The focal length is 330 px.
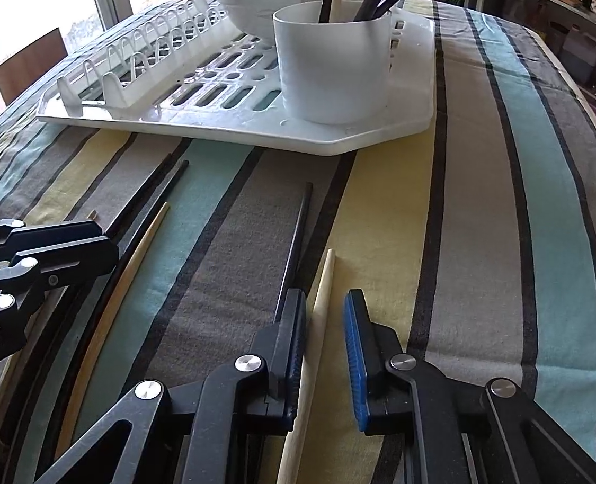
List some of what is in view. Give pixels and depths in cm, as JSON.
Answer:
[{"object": "white drying rack", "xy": [376, 128], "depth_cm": 16.5}, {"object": "pale wooden chopstick", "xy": [310, 372], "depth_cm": 11.6}, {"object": "white cup holder", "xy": [331, 65], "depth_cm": 14.7}, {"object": "black chopstick", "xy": [294, 245], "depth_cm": 14.7}, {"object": "striped tablecloth", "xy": [482, 234], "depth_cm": 14.3}]

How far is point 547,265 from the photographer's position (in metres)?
0.128

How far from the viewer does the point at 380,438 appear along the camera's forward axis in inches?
3.92

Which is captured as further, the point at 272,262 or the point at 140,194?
the point at 140,194

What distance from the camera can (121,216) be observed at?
165 millimetres

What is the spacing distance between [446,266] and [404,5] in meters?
0.424

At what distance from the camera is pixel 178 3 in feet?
1.510

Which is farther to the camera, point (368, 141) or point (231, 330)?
point (368, 141)

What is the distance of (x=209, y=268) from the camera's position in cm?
14.4

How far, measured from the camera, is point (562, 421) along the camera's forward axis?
8.6cm

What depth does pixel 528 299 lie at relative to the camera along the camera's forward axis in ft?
0.395

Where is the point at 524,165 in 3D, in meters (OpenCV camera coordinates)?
(0.144, -0.047, 0.168)

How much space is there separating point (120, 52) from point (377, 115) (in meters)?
0.290

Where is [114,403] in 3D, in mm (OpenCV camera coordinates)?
(-78, 69, 110)

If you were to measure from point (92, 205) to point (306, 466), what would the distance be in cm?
18.2

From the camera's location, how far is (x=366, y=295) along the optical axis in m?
0.132

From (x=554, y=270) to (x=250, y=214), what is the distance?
15.8 cm

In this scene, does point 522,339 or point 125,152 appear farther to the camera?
point 125,152
